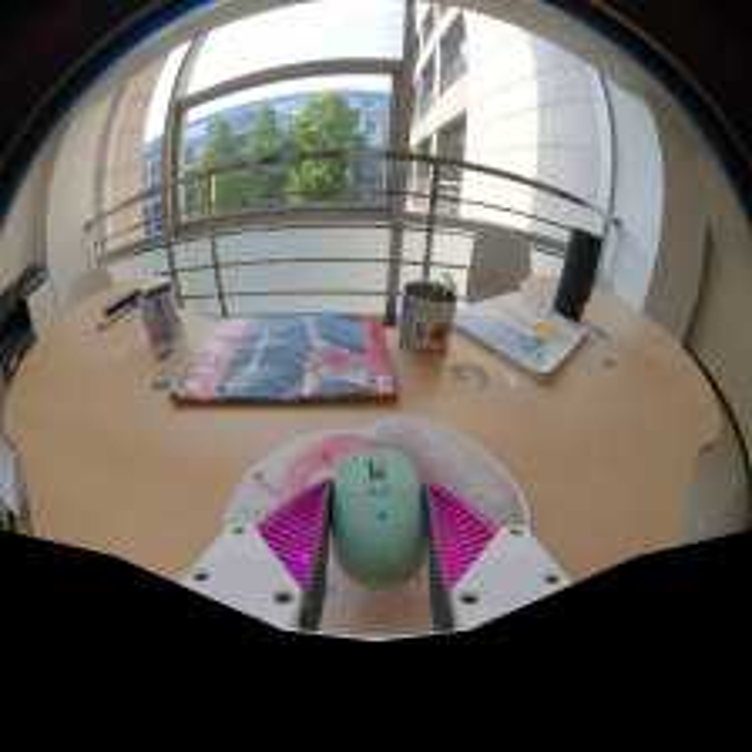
How far off is the cup located at (x=428, y=310) from whoever took this picture, in metres? Format: JSON
=> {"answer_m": 0.356}
How far does the mouse lie from the point of view of this shot, in metres? Format: JSON
=> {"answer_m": 0.123}
Hey, how wide's the cup located at (x=428, y=310), in metres? Format: JSON
=> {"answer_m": 0.065}
Straight-line distance, the cup located at (x=428, y=310) to the mouse located at (x=381, y=525), in metres? Format: JSON
=> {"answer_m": 0.284}
